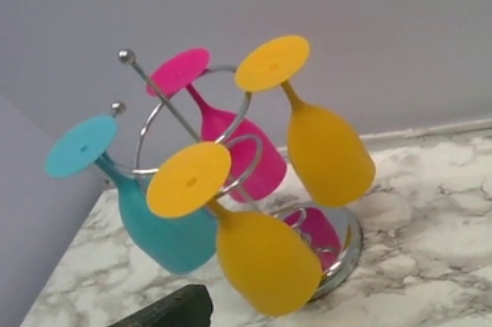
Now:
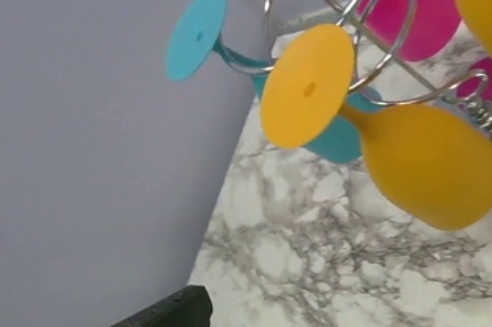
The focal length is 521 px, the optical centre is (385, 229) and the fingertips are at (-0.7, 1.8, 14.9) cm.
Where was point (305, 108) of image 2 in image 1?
[186, 193]
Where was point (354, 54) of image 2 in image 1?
[230, 163]
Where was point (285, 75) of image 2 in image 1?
[171, 172]
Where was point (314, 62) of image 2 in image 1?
[197, 165]
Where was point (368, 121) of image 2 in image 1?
[227, 215]
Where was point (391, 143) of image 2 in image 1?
[243, 232]
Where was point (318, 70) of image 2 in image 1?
[200, 170]
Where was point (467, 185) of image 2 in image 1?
[298, 267]
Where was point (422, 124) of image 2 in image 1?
[266, 224]
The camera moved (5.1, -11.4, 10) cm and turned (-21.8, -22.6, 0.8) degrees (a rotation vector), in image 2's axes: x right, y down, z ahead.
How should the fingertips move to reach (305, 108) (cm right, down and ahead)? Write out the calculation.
Same point in image 1: (186, 193)
Lens distortion: small
With the camera's turn undone = (186, 193) rotated by (21.8, 22.6, -0.8) degrees = (392, -13)
Shift in y = -13 − 108 = -121 px
Pixels from centre = -13 − 229 = -242 px
Depth = (focal length × move down − pixels from centre × move ahead) / shift = (521 × (-11.4) − (-242) × 10) / (-121) = (-5939.4 − (-2420)) / (-121) = -3519.4 / (-121) = 29.1 cm
Right of the camera = (x − centre x) × depth / focal length = (305 − 385) × 29.1 / 521 = -4.5 cm
Down from the camera = (y − centre y) × depth / focal length = (108 − 229) × 29.1 / 521 = -6.8 cm
From the fingertips = (right, down, depth) − fingertips = (-4.5, -6.8, 29.1) − (-0.7, 1.8, 14.9) = (-3.8, -8.6, 14.2) cm
Is that point where the fingertips would close? no
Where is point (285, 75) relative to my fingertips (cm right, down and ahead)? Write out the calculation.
Same point in image 1: (171, 172)
Lens distortion: small
With the camera's turn undone = (171, 172) rotated by (21.8, 22.6, -0.8) degrees = (376, -35)
Shift in y = -35 − 75 = -110 px
Pixels from centre = -35 − 229 = -264 px
Depth = (focal length × move down − pixels from centre × move ahead) / shift = (521 × (-11.4) − (-264) × 10) / (-110) = (-5939.4 − (-2640)) / (-110) = -3299.4 / (-110) = 30.0 cm
Right of the camera = (x − centre x) × depth / focal length = (285 − 385) × 30.0 / 521 = -5.8 cm
Down from the camera = (y − centre y) × depth / focal length = (75 − 229) × 30.0 / 521 = -8.9 cm
From the fingertips = (right, down, depth) − fingertips = (-5.8, -8.9, 30.0) − (-0.7, 1.8, 14.9) = (-5.1, -10.7, 15.1) cm
Is that point where the fingertips would close? no
